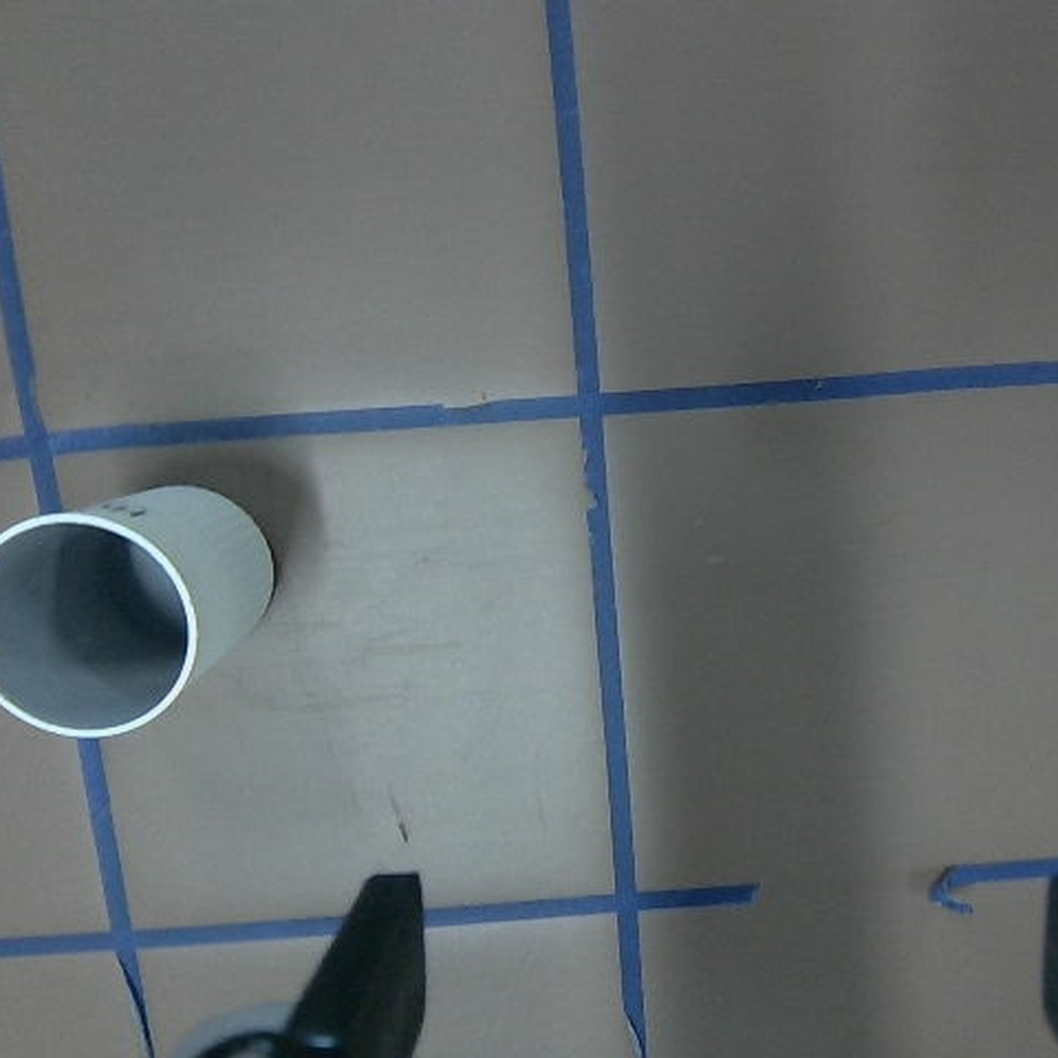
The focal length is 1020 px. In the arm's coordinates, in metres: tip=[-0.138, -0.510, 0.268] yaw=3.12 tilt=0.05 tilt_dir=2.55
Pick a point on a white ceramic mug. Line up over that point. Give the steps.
White ceramic mug: pixel (100, 607)
Where the gripper would land: (652, 569)
Gap right in the picture: about -0.235 m
Gap up in the picture: about -0.006 m
Picture right, in the arm's axes = (cos(yaw), sin(yaw)) = (cos(3.12), sin(3.12)) = (-1.000, 0.022)
Picture up, in the arm's axes = (-sin(yaw), cos(yaw)) = (-0.022, -1.000)
Move = gap right * picture right + gap up * picture up = -0.235 * (-1.000, 0.022) + (-0.006) * (-0.022, -1.000) = (0.235, 0.001) m
Goal = tip + move = (-0.138, -0.510) + (0.235, 0.001) = (0.097, -0.509) m
Length of the move = sqrt(0.235^2 + 0.001^2) = 0.235 m
Lined up already (within 0.02 m)? 0.235 >= 0.02, so no
